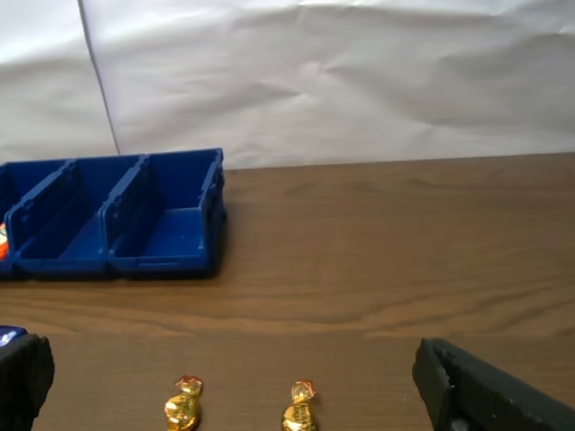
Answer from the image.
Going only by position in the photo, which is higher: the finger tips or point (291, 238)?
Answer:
point (291, 238)
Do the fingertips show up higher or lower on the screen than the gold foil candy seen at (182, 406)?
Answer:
higher
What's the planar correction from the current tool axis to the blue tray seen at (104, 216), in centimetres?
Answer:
left: 13.1 centimetres and down: 10.0 centimetres
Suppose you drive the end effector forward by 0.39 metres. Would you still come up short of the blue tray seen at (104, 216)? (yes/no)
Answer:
no
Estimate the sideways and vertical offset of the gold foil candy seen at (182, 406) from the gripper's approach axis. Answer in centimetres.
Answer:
left: 3.9 centimetres and down: 16.1 centimetres
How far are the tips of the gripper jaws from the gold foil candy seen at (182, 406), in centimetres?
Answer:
about 19.2 centimetres
